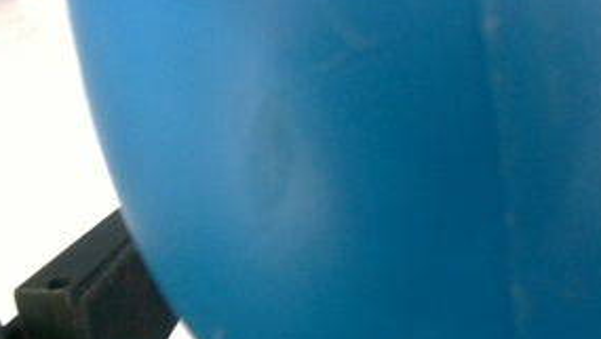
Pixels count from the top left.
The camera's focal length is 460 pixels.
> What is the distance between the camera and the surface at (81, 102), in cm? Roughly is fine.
Maybe 27 cm.
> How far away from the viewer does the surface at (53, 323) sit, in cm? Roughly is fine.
I'd say 6 cm.
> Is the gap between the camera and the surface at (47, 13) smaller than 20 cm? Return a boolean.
False
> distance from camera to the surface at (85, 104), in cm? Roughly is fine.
Roughly 26 cm from the viewpoint.
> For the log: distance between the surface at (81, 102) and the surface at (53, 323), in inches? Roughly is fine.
Roughly 9 in.
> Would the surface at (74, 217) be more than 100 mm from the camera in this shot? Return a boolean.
True
